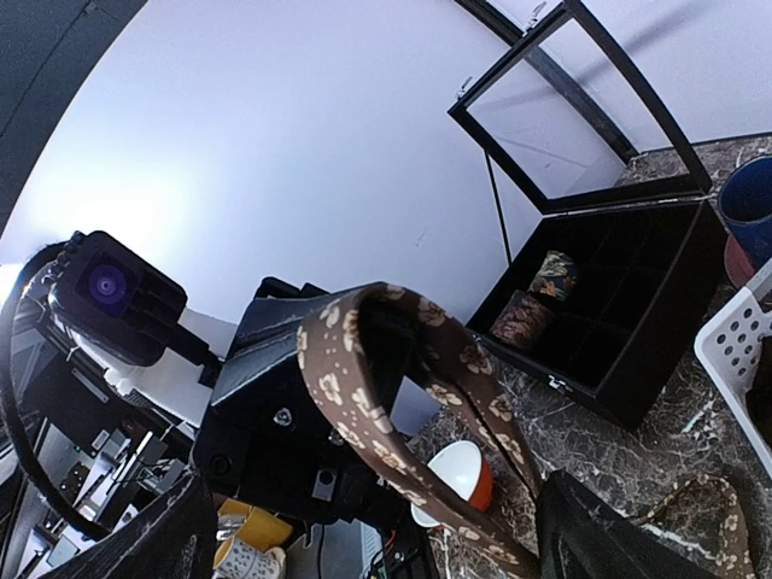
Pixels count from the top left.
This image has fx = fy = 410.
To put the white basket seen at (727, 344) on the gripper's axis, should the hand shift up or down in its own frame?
Down

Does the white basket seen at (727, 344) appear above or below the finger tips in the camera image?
Above

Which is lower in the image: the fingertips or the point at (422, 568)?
The point at (422, 568)

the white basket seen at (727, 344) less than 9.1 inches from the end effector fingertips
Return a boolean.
False

